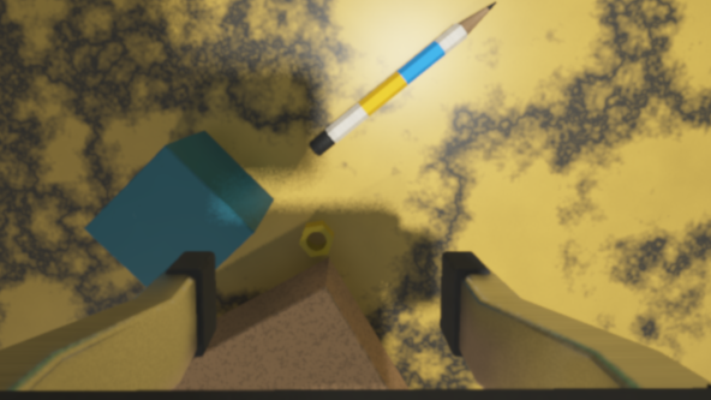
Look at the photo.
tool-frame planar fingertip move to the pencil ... 3 centimeters to the right, 7 centimeters up
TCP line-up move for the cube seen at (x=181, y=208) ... 6 centimeters to the left, 1 centimeter up
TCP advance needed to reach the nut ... 9 centimeters
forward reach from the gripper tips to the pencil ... 9 centimeters
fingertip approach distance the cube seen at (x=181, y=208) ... 5 centimeters
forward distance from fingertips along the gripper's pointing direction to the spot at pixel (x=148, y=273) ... 5 centimeters
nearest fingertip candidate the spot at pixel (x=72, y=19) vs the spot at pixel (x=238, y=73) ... the spot at pixel (x=238, y=73)
